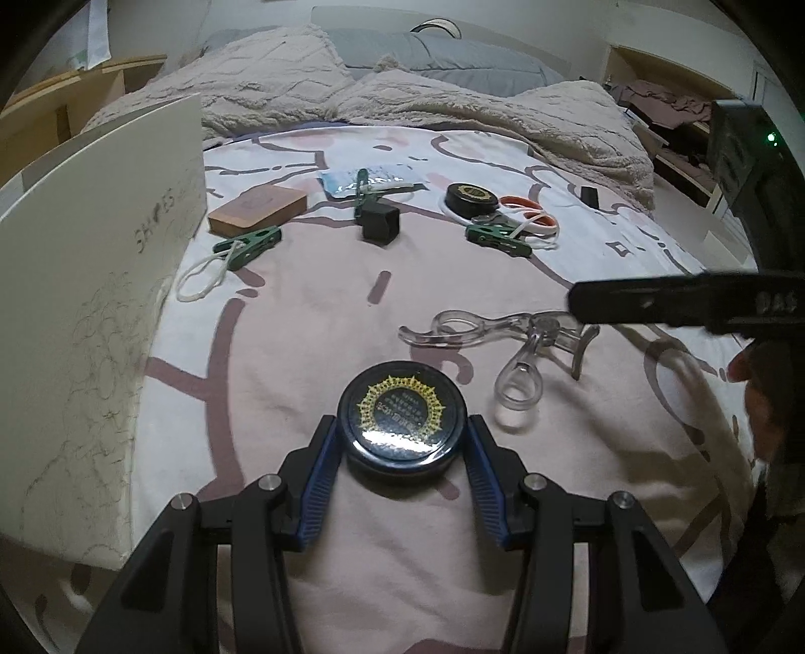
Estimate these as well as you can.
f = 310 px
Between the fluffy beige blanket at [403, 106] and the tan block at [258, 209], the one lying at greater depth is the fluffy beige blanket.
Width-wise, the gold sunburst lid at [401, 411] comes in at 46 mm.
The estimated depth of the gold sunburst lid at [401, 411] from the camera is 109 mm.
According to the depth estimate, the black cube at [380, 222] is 201 mm from the camera.
